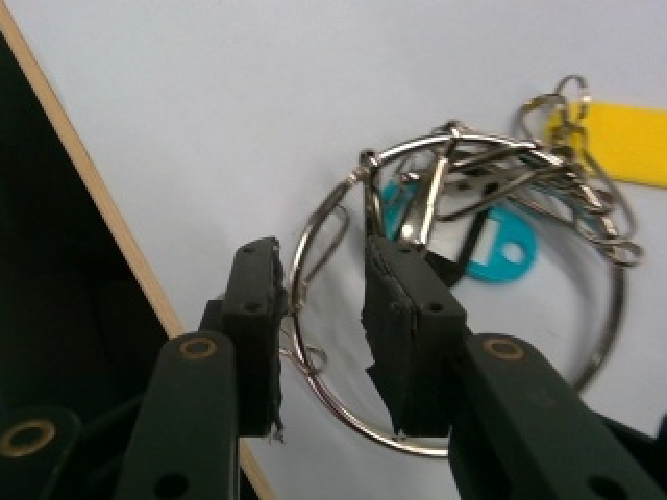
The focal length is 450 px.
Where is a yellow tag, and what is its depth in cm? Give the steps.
Pixel: (647, 146)
Edges: (650, 187), (660, 108)
Size in pixels = √((660 − 650)² + (187 − 108)²) = 80 px
Real size ≈ 2.3 cm
Distance = focal length × real size / size in pixels = 450 × 2.3 / 80 = 12.9 cm
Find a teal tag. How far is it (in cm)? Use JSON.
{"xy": [495, 251], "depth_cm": 13.1}
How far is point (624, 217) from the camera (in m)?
0.13
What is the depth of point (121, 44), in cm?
17.0
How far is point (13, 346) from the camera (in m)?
0.24
